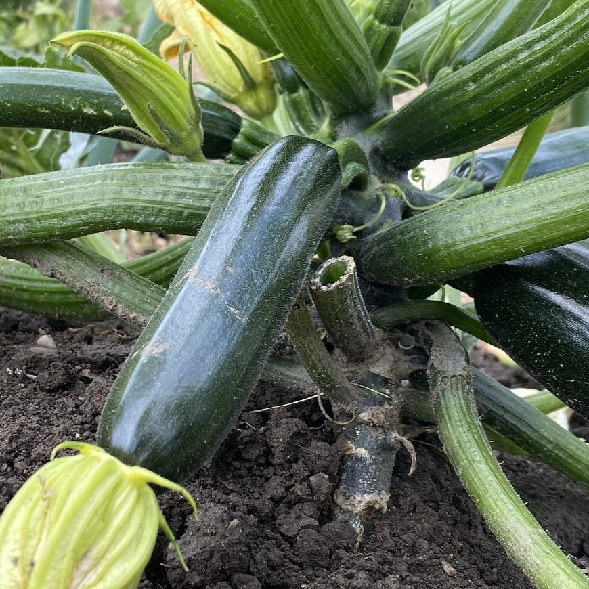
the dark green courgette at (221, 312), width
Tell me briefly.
Around 0.046 m, I'd say.
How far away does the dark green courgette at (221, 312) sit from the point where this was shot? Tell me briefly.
Looks like 0.625 m.
